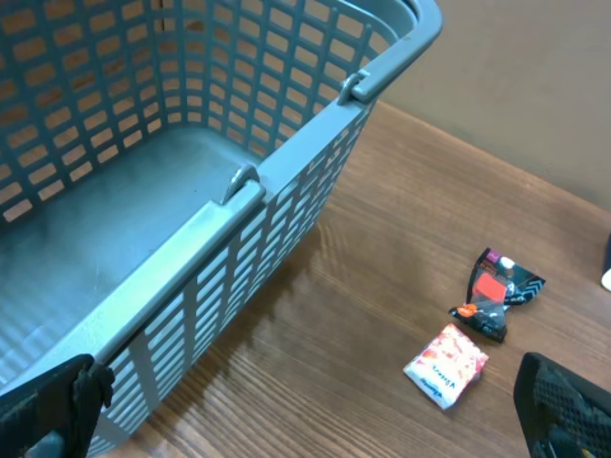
I need the length of the orange-and-white packet.

~7.2 centimetres

